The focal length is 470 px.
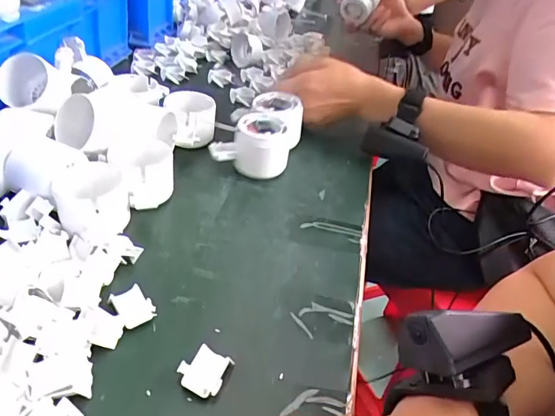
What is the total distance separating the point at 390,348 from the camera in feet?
4.58

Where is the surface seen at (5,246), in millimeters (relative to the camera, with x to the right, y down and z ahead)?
(-213, 30, 356)

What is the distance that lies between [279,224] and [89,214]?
0.17 metres

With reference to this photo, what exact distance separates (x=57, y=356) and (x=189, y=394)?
8.6 centimetres

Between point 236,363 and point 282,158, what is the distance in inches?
9.85

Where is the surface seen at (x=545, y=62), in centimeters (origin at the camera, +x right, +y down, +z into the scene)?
(30.7, -16.7, 55.0)

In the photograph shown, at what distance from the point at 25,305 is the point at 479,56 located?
0.66 metres

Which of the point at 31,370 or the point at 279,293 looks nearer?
the point at 31,370

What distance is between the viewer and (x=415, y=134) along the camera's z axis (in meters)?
0.53

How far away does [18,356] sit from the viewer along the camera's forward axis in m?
0.29

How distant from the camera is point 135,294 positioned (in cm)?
33.7

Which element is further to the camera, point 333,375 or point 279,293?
point 279,293

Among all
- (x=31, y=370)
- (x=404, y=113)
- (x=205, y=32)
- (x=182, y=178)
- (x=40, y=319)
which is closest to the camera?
(x=31, y=370)

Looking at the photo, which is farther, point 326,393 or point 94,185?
point 94,185

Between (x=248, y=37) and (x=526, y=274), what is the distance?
55.7cm

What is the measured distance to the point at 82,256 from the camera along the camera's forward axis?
1.173 ft

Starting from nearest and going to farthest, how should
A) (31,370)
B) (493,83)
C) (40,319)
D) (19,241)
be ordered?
1. (31,370)
2. (40,319)
3. (19,241)
4. (493,83)

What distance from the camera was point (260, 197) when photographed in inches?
18.55

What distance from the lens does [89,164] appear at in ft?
1.33

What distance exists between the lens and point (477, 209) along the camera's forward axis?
2.481 feet

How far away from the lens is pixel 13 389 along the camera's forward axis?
26.8cm

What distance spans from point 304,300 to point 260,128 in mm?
203

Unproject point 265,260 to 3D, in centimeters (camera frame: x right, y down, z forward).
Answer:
(-1.0, 4.5, 40.0)
